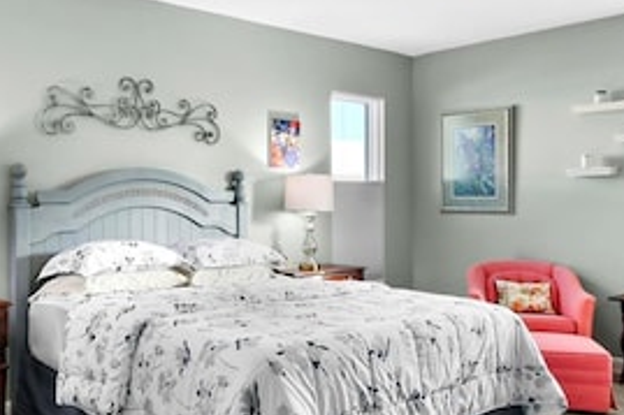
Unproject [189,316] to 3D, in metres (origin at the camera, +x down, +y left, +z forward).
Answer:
(0.50, 0.58, 3.23)

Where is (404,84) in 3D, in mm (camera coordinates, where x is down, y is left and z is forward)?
(-1221, -886, 6993)

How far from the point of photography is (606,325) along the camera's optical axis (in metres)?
5.79

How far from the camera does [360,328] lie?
3.04 m

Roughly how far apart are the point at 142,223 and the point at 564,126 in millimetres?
3528

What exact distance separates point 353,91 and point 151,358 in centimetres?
403

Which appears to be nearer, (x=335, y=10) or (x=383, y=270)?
(x=335, y=10)

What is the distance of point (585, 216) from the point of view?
19.2ft

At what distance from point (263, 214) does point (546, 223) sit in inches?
93.6

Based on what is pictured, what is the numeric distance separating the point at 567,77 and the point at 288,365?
4281mm

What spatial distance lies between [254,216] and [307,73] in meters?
1.36

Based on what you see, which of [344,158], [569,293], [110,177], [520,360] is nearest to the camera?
[520,360]

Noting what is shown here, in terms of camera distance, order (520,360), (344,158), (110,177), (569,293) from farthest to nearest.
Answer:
(344,158)
(569,293)
(110,177)
(520,360)

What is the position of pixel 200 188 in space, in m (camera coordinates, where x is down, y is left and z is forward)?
(-0.14, 0.83, 5.14)

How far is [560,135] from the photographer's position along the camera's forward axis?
6.00 meters

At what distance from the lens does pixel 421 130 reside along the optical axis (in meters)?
6.99

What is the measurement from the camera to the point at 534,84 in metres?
6.14

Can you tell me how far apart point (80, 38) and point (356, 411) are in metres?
3.10

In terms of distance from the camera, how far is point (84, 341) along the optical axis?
3369mm

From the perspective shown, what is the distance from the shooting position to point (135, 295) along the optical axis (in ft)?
12.5

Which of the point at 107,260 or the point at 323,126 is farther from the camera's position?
the point at 323,126

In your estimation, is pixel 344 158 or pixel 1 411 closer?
pixel 1 411

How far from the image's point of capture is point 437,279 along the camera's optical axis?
6870 millimetres
